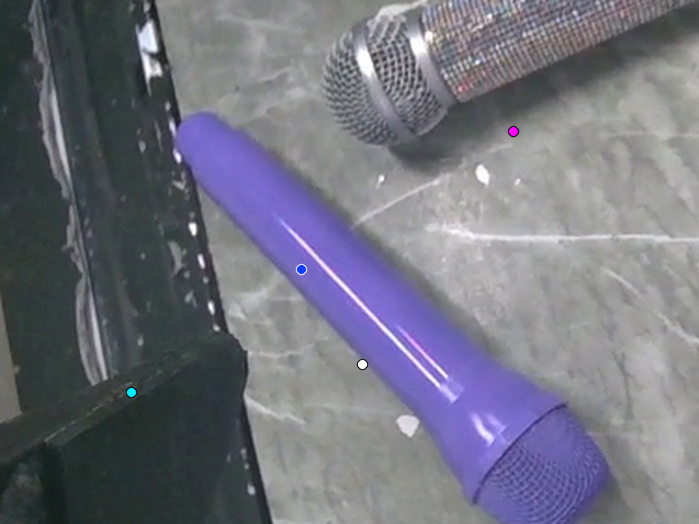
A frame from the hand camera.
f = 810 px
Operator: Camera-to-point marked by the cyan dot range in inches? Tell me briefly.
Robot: It's roughly 5 inches from the lens.
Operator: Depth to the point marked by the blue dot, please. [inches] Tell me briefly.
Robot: Looks like 13 inches.
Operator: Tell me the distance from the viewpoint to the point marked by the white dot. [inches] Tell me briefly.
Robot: Close to 14 inches.
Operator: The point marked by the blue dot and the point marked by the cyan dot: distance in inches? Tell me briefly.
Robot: Roughly 8 inches in a straight line.
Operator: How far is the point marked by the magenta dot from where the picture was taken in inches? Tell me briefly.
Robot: 13 inches, roughly.
